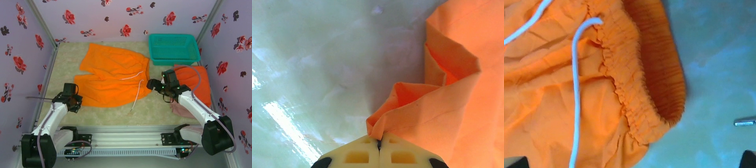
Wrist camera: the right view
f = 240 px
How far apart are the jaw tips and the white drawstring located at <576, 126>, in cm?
About 12.2 cm.
